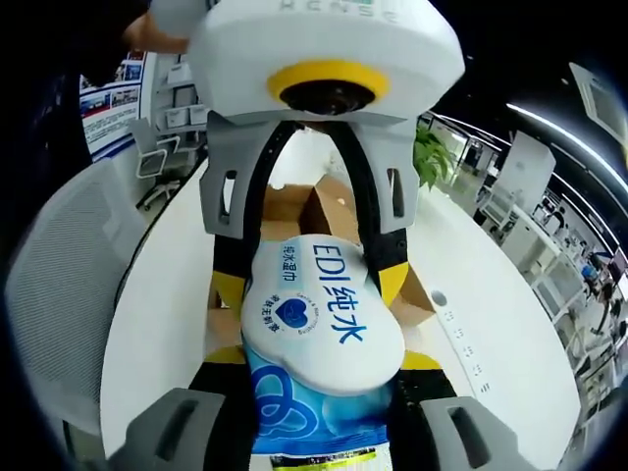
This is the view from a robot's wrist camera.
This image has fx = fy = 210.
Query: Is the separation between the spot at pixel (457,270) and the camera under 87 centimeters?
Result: Yep.
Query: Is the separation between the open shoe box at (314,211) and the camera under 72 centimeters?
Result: Yep.
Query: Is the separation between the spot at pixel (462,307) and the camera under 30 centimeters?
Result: Nope.
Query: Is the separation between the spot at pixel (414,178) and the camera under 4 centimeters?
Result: Nope.
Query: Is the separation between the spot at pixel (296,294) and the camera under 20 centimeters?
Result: Yep.
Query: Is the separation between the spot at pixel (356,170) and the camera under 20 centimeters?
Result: Yep.
